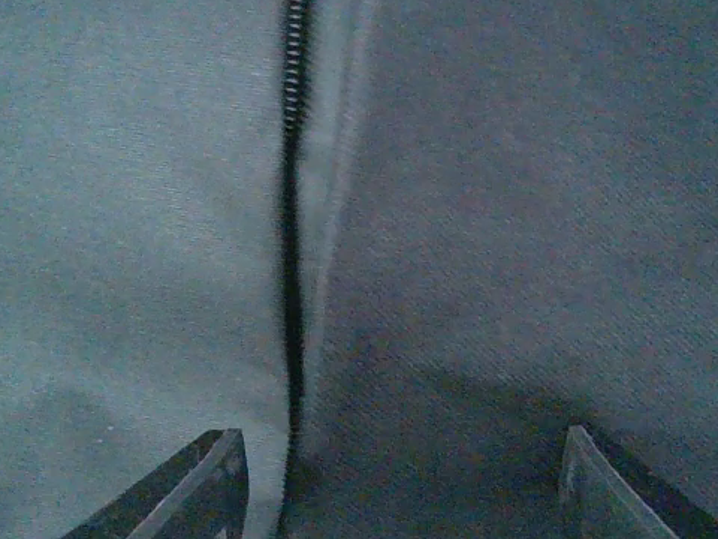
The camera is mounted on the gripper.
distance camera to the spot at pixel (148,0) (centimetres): 11.8
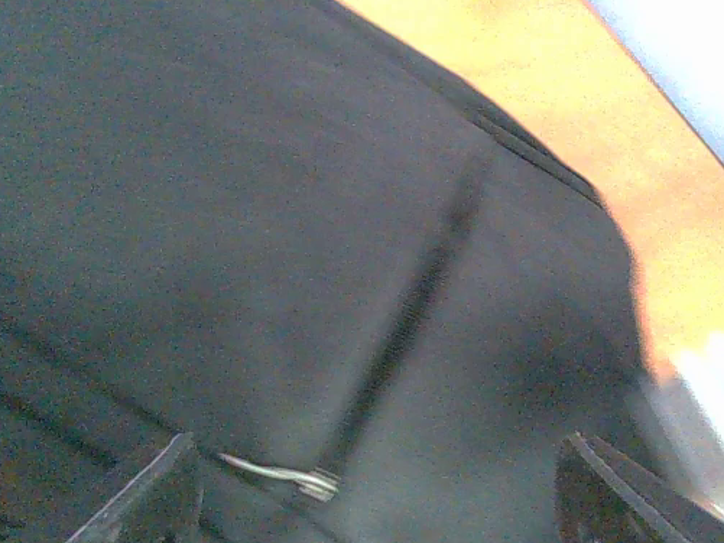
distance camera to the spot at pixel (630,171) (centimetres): 48.3
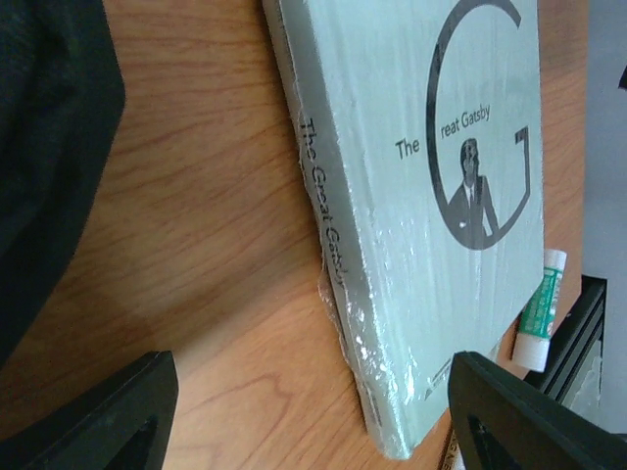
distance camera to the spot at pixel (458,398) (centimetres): 8.7
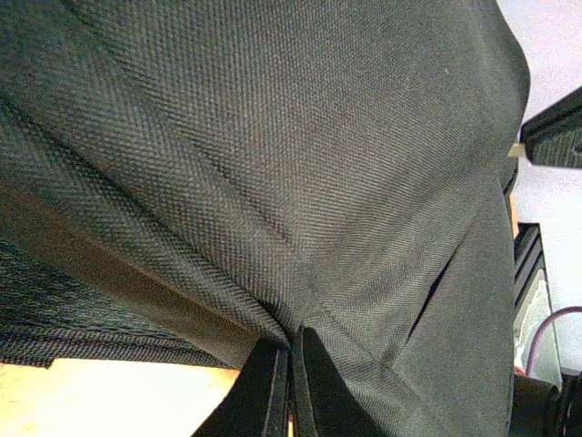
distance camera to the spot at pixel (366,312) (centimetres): 11.1
